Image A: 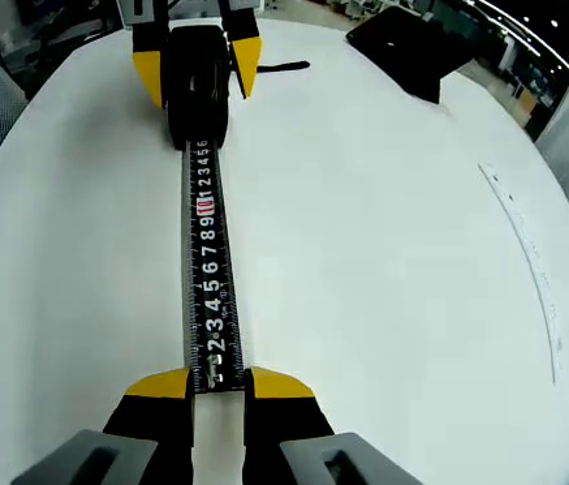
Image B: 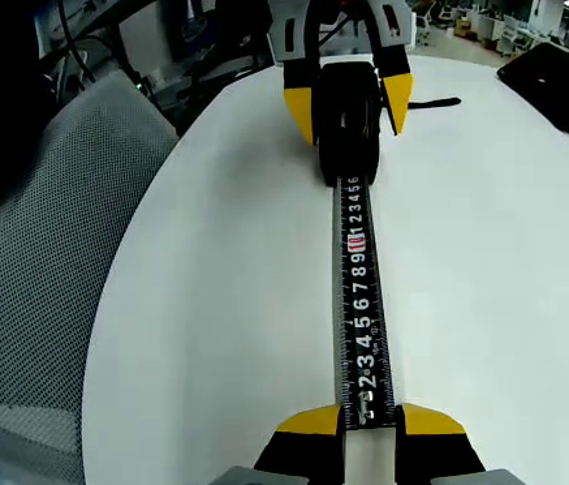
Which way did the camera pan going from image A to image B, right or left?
left
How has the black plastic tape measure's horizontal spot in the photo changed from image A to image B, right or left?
right
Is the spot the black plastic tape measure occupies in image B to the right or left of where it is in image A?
right
